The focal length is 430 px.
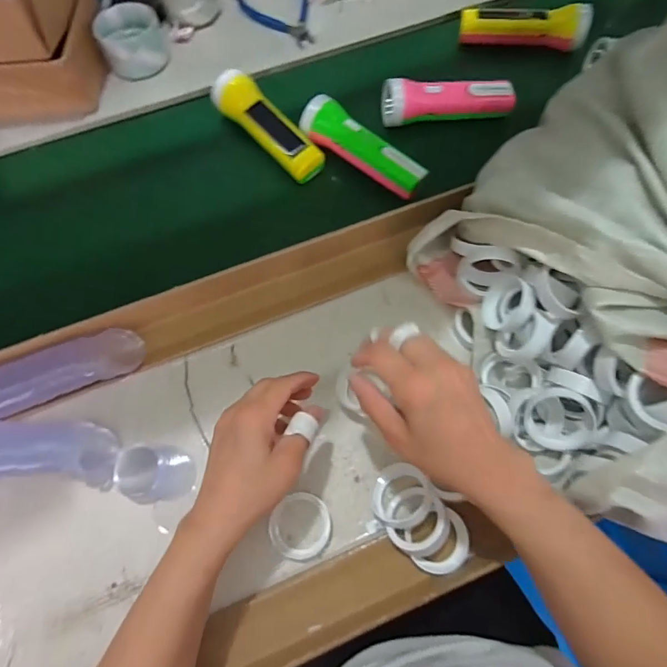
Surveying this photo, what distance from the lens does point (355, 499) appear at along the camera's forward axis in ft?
1.315

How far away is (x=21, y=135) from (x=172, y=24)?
270mm

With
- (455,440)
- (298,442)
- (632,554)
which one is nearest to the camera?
(455,440)

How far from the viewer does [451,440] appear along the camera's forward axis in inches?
10.90

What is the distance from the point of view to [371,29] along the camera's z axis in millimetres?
626

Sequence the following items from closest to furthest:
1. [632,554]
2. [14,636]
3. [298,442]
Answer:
[298,442] < [14,636] < [632,554]

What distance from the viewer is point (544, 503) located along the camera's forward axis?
0.918ft

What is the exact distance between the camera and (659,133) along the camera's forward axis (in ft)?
1.132

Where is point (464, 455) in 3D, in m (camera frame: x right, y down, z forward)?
(0.084, 0.079, 0.277)

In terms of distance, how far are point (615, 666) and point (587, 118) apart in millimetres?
430

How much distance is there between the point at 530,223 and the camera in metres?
0.362

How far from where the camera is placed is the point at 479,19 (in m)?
0.587

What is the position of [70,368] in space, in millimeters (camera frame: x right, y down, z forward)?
(-251, 34, 409)

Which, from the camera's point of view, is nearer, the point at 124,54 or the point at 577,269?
the point at 577,269

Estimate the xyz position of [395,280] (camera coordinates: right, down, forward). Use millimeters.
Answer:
(67, -58, 465)

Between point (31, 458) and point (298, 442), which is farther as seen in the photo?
point (31, 458)

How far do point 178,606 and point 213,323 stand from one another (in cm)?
27.6

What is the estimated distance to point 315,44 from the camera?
0.621m

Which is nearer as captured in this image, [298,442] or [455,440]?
[455,440]

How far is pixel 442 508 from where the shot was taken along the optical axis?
36.5 cm

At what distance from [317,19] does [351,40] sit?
66mm

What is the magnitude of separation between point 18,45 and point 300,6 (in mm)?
382

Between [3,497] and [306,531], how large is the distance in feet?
0.940
